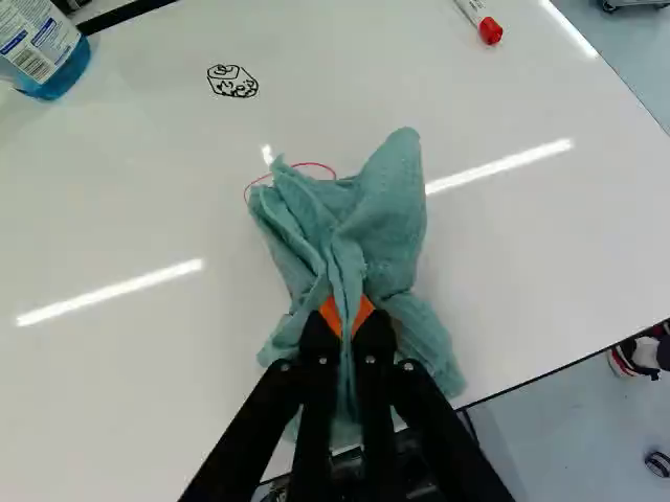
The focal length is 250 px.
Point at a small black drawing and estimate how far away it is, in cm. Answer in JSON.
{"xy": [232, 80], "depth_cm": 29.8}
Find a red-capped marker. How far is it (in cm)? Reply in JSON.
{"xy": [489, 27], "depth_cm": 27.4}
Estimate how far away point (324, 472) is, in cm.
8.2
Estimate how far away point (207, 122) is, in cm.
28.3
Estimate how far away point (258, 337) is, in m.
0.217
